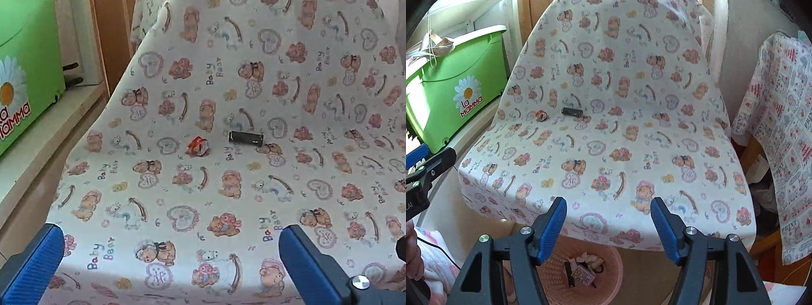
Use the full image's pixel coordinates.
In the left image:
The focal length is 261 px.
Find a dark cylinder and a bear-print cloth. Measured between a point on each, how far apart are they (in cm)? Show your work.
Dark cylinder: at (246, 138), depth: about 35.4 cm
Bear-print cloth: at (256, 79), depth: about 33.8 cm
Offset across the image: about 8.2 cm
Depth offset = 35.4 - 33.8 = 1.6 cm
Total distance = sqrt(offset across the image^2 + depth offset^2) = sqrt(8.2^2 + 1.6^2) = 8.4 cm
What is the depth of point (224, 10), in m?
0.302
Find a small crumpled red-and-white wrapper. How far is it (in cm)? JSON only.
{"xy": [198, 146], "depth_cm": 34.1}
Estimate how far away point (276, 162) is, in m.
0.321
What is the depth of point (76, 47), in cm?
50.4
